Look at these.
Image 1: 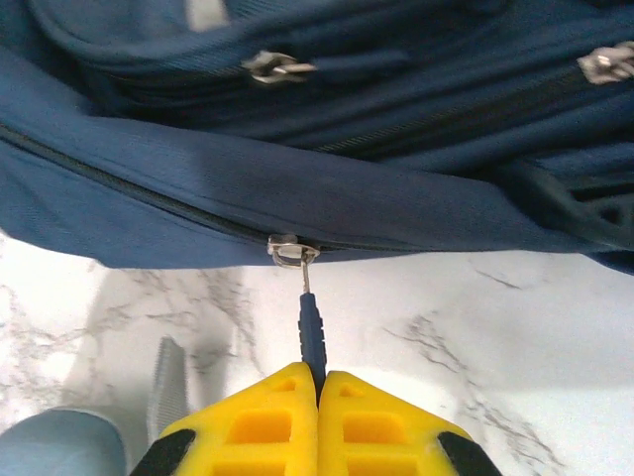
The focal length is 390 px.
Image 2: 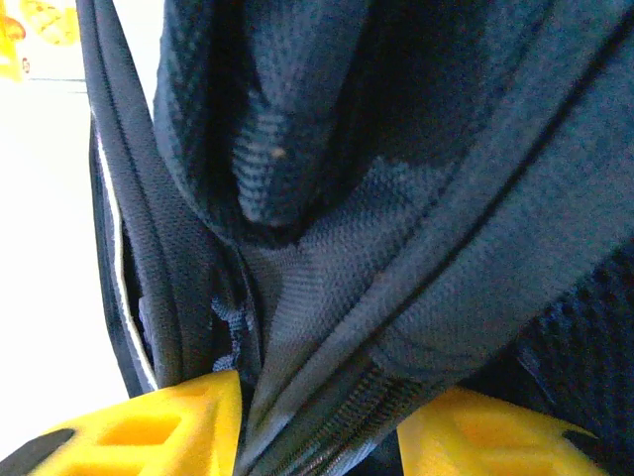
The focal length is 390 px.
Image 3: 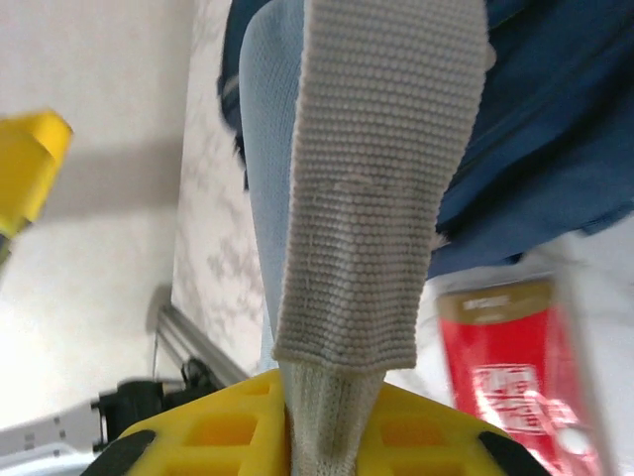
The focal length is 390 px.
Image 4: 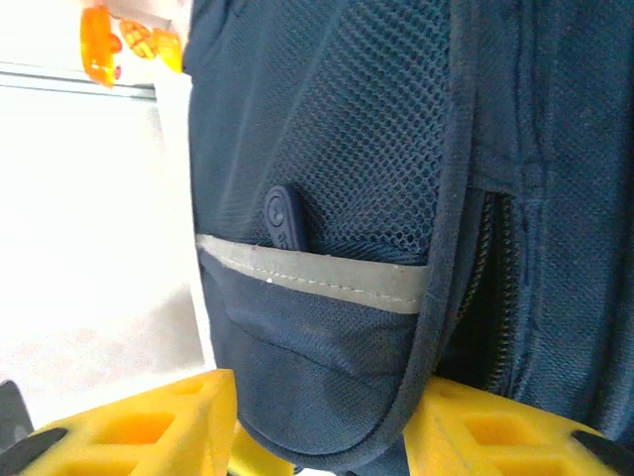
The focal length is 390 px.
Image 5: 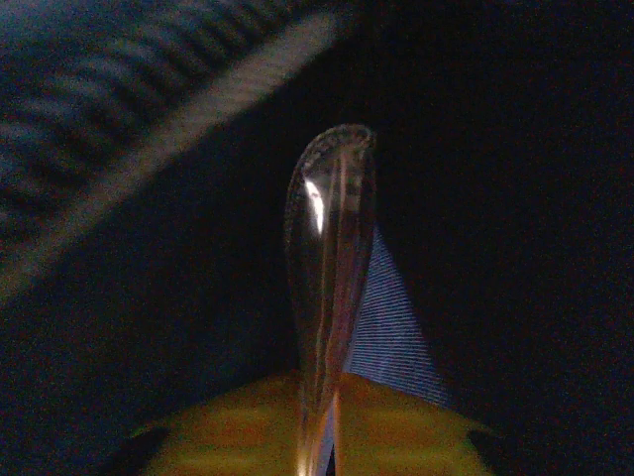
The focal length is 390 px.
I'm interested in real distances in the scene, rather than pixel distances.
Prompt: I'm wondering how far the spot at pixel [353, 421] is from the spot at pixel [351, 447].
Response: approximately 0.3 inches

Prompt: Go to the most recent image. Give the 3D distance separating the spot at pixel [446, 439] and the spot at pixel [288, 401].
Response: approximately 1.1 inches

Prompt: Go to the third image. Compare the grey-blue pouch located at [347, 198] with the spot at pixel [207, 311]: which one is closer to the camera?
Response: the grey-blue pouch located at [347, 198]

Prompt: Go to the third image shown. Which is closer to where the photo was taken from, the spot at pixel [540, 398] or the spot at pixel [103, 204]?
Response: the spot at pixel [540, 398]

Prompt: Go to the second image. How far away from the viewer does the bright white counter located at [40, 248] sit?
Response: approximately 22.3 inches

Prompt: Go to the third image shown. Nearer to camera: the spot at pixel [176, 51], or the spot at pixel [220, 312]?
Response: the spot at pixel [220, 312]

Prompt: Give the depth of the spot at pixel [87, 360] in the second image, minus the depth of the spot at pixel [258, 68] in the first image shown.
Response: 18.6 inches

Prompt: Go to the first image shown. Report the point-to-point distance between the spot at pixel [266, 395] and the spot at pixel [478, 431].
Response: approximately 3.8 inches

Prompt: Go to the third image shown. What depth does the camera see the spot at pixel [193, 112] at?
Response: approximately 26.2 inches

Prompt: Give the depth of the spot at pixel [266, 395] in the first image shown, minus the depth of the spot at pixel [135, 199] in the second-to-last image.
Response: -23.9 inches

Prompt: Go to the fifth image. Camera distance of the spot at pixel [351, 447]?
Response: approximately 2.4 inches

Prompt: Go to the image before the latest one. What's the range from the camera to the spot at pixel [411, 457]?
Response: approximately 3.3 inches

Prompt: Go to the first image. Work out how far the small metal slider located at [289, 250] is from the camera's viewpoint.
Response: approximately 4.1 inches

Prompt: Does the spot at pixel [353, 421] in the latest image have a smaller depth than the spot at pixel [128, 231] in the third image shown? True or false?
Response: true

